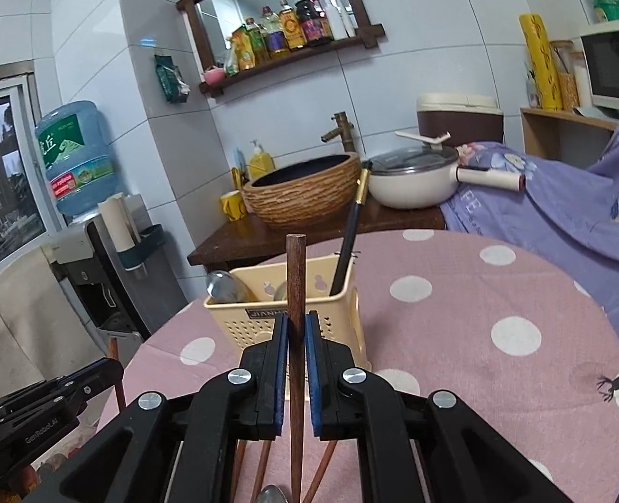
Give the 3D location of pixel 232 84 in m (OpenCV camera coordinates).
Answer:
(-0.312, -0.685, 1.028)

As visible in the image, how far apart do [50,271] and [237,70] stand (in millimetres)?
1056

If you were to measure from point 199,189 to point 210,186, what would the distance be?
2.70 inches

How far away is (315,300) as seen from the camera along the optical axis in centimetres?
23.2

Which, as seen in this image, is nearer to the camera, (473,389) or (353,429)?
(353,429)

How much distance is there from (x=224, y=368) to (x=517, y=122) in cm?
127.2

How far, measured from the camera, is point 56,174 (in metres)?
0.661

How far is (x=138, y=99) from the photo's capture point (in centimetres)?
74.4

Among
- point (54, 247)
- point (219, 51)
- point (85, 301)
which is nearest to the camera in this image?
point (54, 247)

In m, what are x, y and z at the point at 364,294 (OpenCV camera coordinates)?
(0.091, 0.072, 0.476)

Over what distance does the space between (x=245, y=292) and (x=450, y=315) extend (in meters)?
0.276

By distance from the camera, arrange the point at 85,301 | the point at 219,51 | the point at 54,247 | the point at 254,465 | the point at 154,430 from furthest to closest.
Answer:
the point at 219,51, the point at 85,301, the point at 54,247, the point at 254,465, the point at 154,430

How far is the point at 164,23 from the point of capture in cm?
80.4

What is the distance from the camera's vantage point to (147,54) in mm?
744

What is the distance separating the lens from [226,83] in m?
0.989

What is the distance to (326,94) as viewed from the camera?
100.4cm

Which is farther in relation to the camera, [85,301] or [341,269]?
[85,301]

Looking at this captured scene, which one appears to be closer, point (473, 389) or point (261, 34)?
point (473, 389)

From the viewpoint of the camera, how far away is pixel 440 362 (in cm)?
30.4

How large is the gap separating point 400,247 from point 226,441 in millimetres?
568

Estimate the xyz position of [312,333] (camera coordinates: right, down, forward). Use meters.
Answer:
(0.001, 0.030, 0.103)

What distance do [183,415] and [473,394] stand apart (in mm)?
298

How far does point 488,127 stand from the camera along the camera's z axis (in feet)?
2.372
